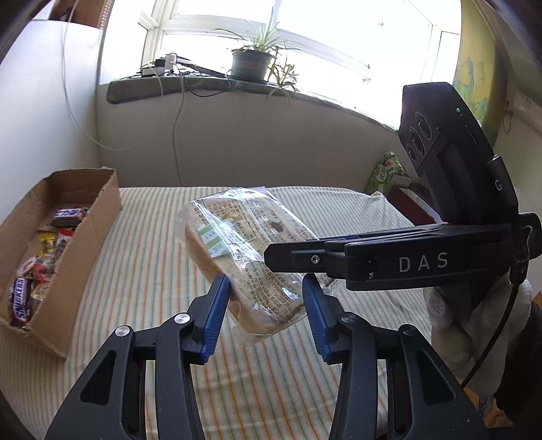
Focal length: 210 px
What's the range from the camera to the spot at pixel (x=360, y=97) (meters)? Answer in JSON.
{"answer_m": 1.408}
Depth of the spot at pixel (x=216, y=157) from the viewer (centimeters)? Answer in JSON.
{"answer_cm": 66.6}
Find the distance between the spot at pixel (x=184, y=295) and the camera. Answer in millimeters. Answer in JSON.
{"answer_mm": 199}
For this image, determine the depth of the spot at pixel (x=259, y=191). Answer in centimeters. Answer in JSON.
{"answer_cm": 18.4}
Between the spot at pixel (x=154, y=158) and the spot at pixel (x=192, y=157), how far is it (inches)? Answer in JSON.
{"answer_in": 5.1}
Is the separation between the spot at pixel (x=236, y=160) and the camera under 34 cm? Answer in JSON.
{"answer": false}
